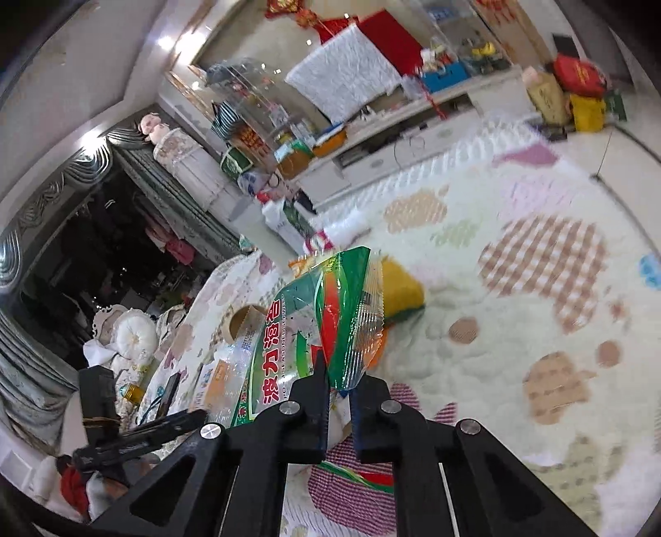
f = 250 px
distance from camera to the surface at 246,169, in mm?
It's 2170 mm away.
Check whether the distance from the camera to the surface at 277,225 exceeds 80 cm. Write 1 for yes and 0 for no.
0
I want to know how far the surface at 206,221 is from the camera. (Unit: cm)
Somewhere near 233.0 cm.
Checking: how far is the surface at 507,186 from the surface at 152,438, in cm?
47.8 cm
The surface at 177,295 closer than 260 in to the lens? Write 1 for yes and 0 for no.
1
